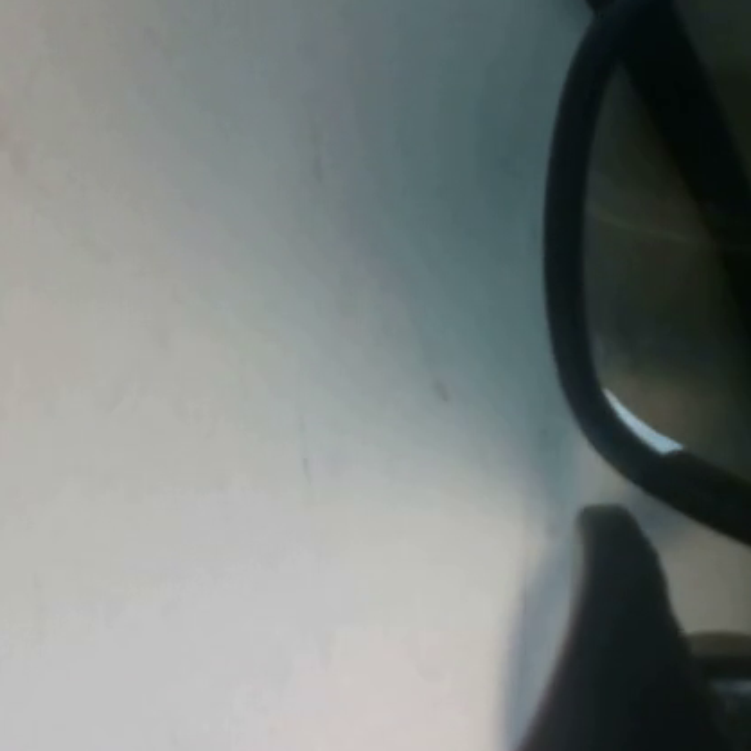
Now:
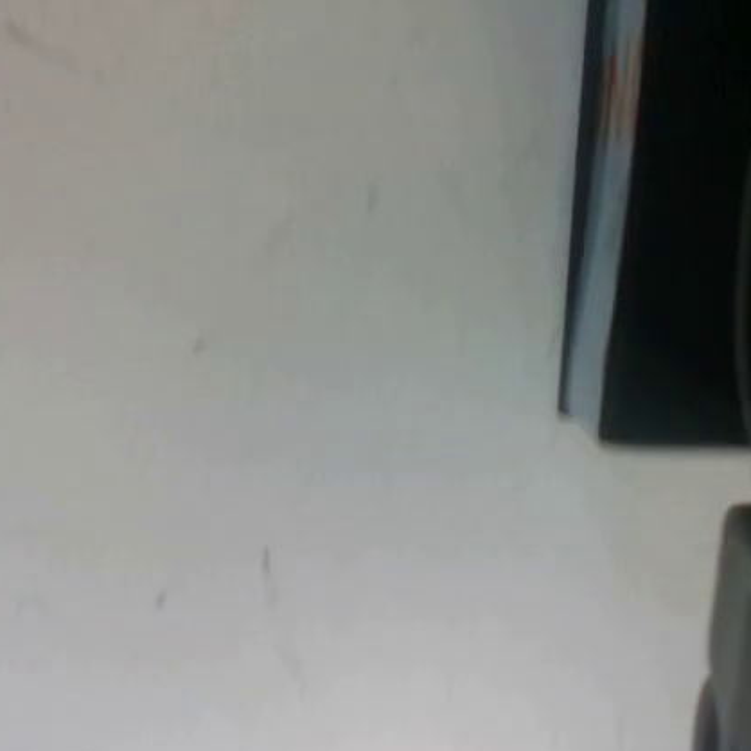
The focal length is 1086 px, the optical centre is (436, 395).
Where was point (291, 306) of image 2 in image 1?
out of view
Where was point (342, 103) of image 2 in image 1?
out of view
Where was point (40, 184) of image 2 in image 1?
out of view
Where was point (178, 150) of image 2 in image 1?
out of view
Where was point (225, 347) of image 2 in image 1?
out of view
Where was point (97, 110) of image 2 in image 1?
out of view
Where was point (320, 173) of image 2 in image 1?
out of view
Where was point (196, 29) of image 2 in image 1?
out of view
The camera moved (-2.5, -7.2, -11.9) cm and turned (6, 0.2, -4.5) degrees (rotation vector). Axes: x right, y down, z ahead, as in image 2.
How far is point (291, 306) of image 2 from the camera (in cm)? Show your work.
Same point in image 1: out of view, so can't triangulate
Estimated depth ≈ 24.2 cm
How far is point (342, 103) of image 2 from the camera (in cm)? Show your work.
Same point in image 1: out of view, so can't triangulate
Estimated depth ≈ 23.5 cm
